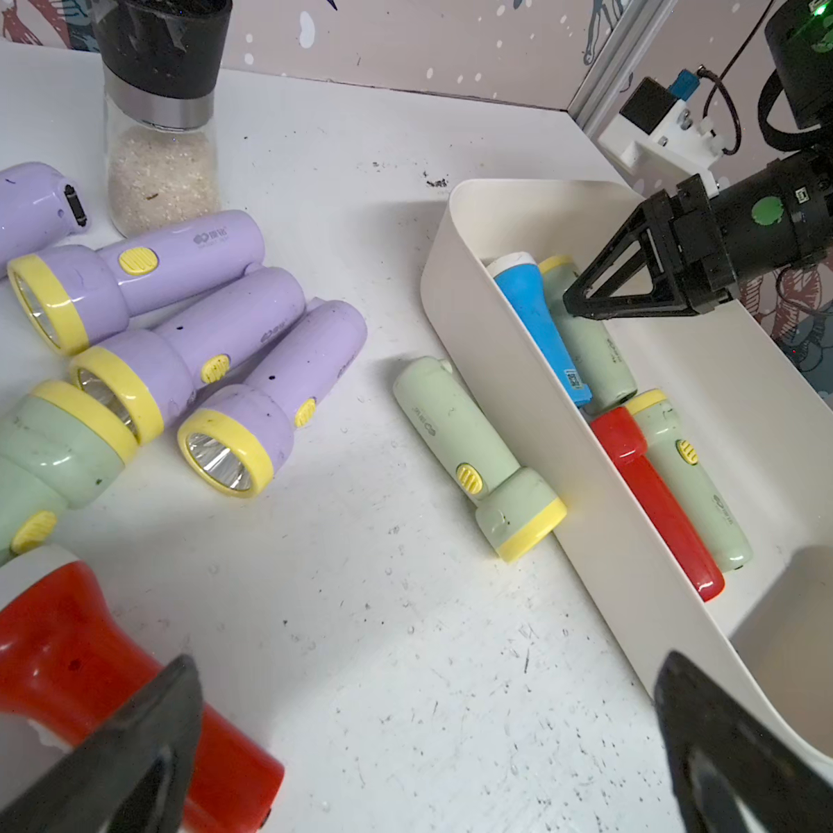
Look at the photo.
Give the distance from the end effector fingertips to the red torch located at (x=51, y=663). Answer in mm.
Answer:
131 mm
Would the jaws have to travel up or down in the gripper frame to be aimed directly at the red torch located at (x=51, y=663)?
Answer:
down
